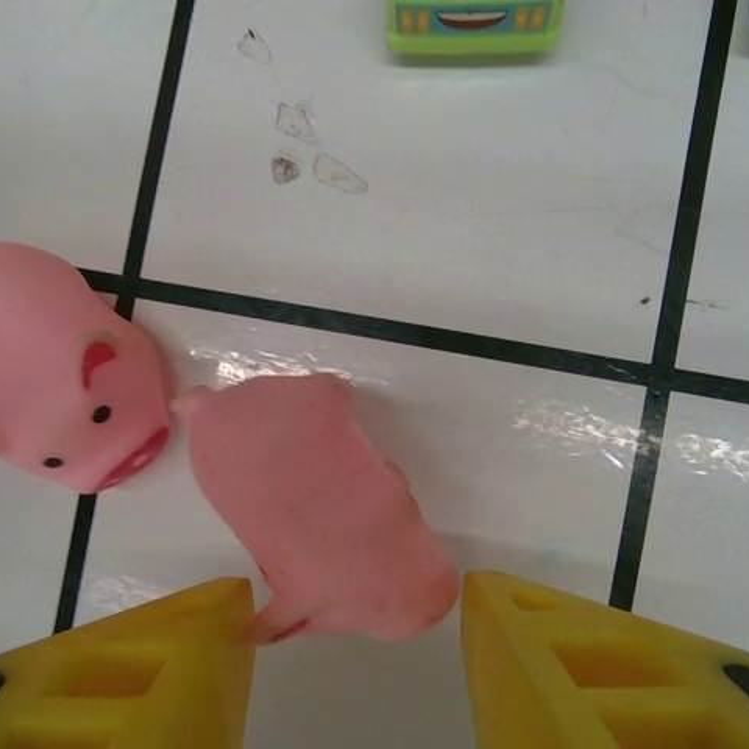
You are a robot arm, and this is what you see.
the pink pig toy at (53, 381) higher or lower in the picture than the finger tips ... higher
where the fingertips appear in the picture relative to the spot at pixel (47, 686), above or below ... above
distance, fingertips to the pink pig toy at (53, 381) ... 5.8 centimetres
